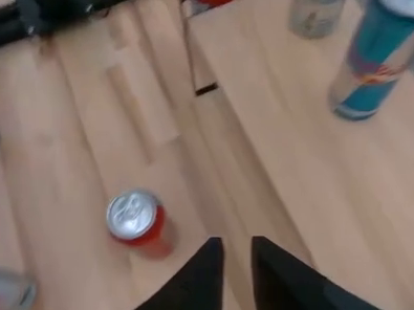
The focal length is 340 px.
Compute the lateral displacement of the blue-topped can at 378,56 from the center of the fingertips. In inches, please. Right by 4.9 inches.
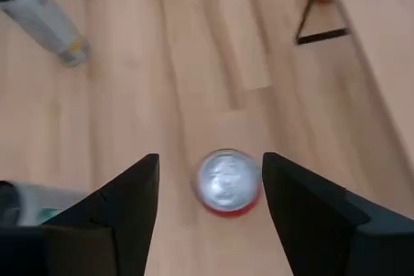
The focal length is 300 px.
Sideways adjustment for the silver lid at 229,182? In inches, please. Right by 1.1 inches.
